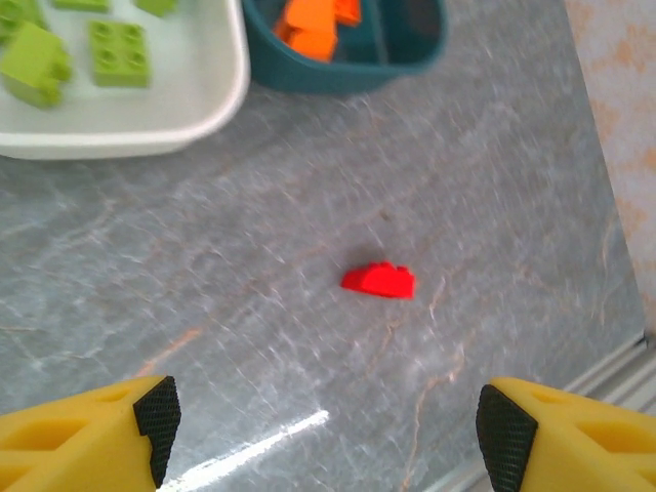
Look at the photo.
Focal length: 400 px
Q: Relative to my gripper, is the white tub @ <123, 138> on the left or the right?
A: left
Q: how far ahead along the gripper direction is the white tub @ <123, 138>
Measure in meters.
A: ~0.13 m
